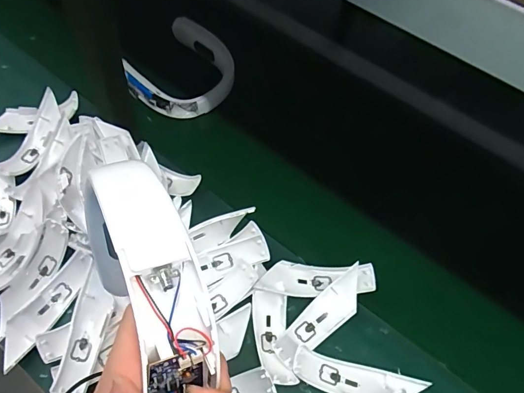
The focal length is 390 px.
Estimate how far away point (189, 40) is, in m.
0.747
